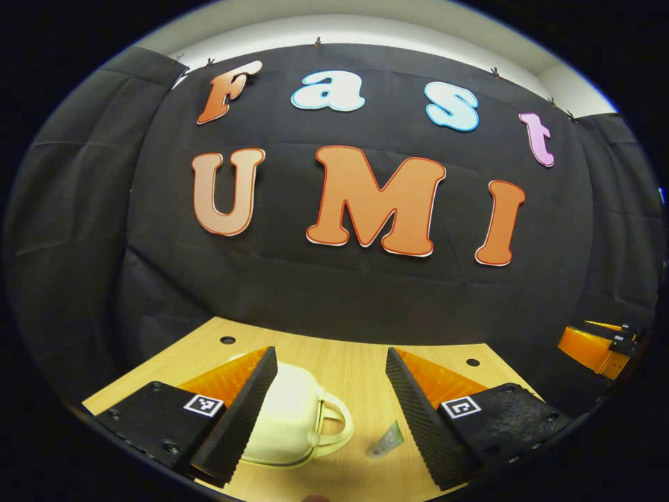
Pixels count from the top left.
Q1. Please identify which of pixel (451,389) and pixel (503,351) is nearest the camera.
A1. Pixel (451,389)

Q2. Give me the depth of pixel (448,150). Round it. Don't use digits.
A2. Forty-nine centimetres

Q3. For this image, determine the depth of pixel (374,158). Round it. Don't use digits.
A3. Fifty-two centimetres

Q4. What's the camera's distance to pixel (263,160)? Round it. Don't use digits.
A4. Fifty-four centimetres

